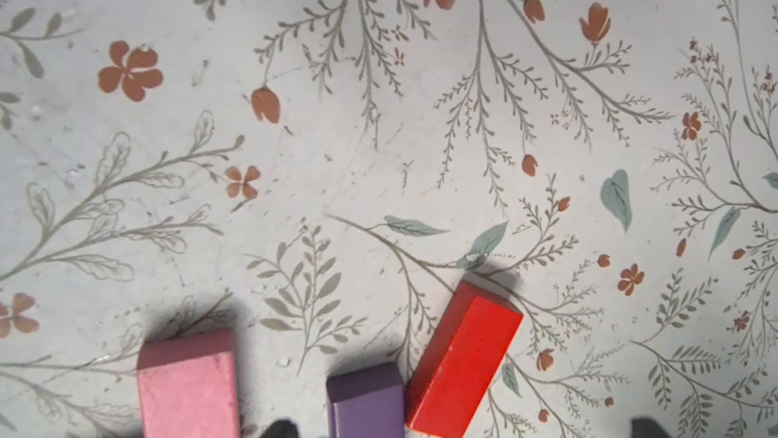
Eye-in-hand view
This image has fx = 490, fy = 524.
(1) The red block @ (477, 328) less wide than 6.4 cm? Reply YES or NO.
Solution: YES
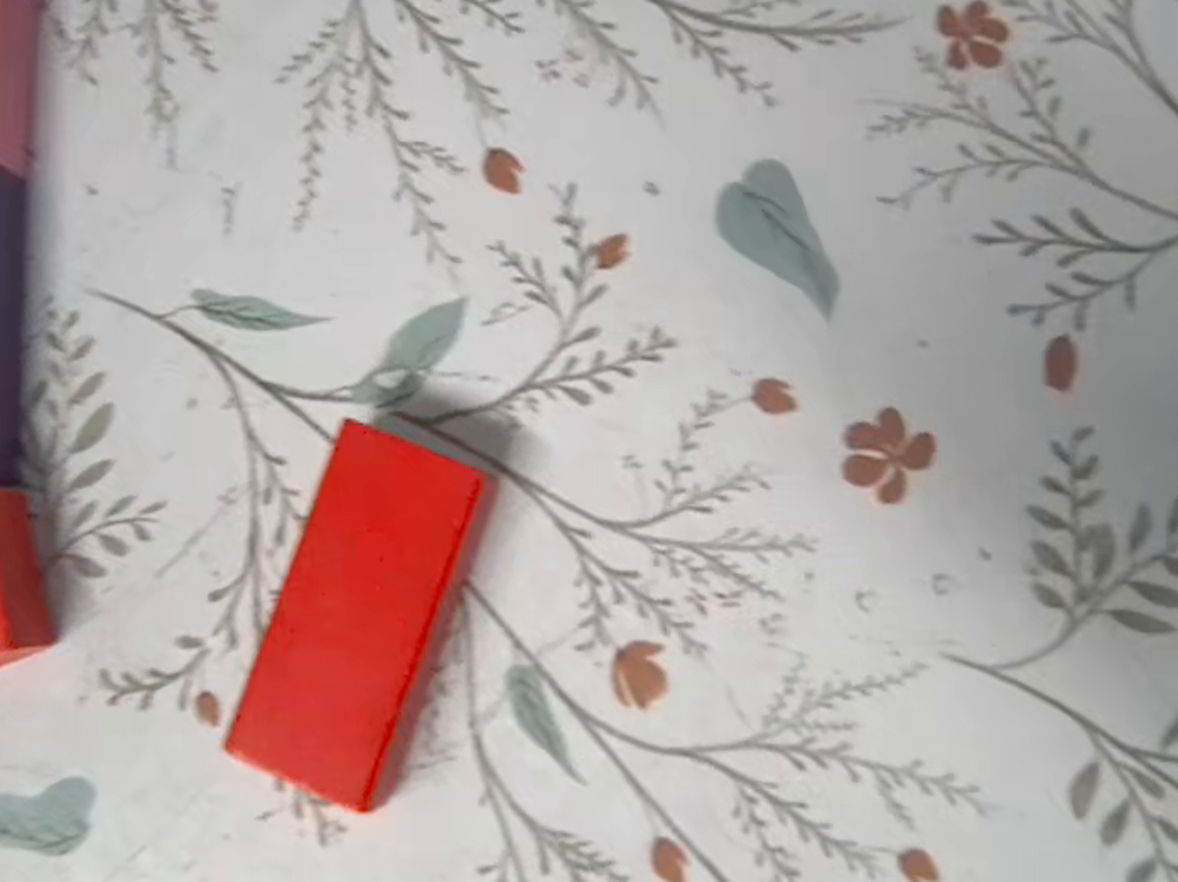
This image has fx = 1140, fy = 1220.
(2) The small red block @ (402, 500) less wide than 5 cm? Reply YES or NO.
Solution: YES
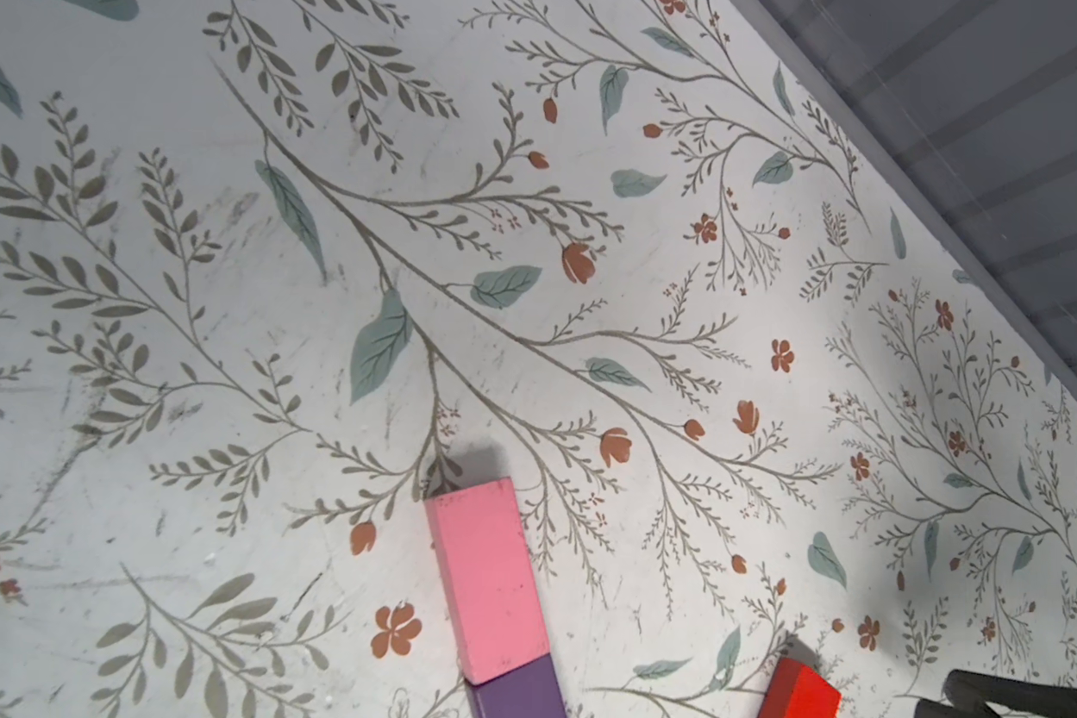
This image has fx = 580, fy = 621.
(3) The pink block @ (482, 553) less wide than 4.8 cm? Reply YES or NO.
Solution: YES
